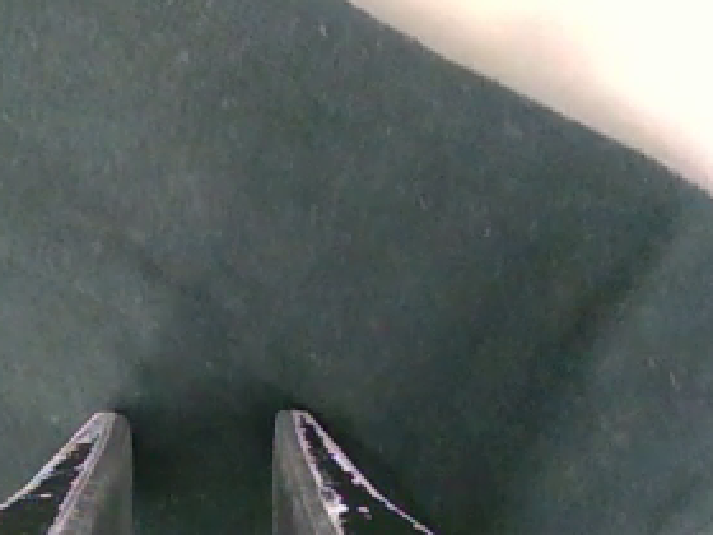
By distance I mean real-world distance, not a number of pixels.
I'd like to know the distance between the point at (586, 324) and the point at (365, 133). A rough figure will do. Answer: 4 cm
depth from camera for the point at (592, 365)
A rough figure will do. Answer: 14 cm
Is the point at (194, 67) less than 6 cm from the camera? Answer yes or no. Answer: No
